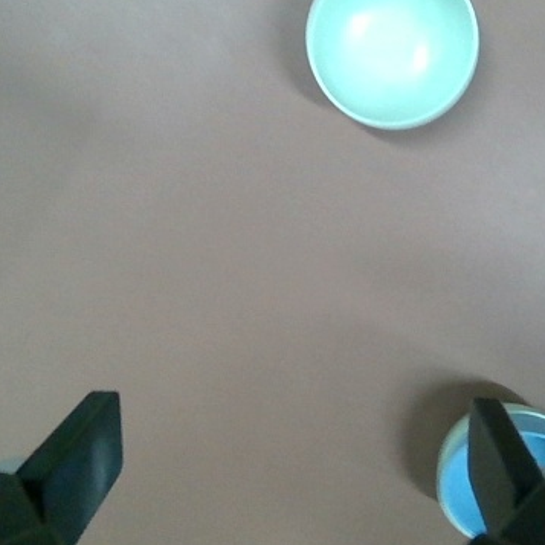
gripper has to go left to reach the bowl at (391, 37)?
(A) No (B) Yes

(A)

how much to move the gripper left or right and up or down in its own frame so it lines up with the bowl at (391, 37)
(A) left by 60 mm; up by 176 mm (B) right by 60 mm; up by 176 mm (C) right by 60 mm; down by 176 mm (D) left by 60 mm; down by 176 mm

(B)

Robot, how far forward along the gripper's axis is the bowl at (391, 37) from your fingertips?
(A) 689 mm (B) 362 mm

(B)

